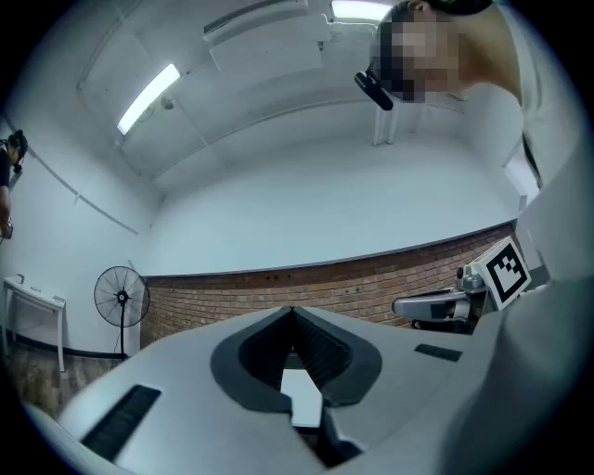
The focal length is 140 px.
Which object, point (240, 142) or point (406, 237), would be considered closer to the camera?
point (406, 237)

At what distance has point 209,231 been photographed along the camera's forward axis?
1.526 metres

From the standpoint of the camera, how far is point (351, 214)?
119.2 centimetres

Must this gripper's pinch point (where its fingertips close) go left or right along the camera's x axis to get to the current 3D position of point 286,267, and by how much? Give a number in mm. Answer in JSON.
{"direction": "left", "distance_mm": 98}

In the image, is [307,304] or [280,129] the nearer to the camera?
[307,304]

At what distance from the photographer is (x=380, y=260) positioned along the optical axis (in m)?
1.096

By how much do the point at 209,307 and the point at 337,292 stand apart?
131.4cm

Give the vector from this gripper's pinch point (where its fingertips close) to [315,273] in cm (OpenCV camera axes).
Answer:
(14.8, 25.9, 107.1)

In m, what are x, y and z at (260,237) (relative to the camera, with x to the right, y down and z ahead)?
(-0.350, -0.003, 1.305)

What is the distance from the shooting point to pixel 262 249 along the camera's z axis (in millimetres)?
1241

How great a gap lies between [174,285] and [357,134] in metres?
3.418

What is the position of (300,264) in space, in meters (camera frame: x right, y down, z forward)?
(0.026, 0.222, 1.109)

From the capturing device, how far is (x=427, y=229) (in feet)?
3.162

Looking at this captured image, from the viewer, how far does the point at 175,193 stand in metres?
2.344

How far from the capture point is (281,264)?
3.715 feet

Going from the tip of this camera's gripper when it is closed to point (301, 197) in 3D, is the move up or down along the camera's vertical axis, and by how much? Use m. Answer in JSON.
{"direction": "up", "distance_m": 0.469}

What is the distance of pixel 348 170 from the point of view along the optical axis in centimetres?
144.1

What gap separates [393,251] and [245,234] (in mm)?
1353

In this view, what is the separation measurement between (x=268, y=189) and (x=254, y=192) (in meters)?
0.186

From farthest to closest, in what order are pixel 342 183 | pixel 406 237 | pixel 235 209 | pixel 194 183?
pixel 194 183
pixel 235 209
pixel 342 183
pixel 406 237

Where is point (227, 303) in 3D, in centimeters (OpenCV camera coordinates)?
(-68.9, 66.5, 123.3)

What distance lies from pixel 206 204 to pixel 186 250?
71.9 centimetres

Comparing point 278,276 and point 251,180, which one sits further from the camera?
point 251,180

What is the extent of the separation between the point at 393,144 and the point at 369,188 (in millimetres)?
1040

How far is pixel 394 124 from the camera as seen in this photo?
4.231 feet

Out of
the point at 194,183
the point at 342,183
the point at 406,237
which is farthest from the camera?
the point at 194,183

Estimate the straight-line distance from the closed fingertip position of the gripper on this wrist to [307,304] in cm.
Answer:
109.6
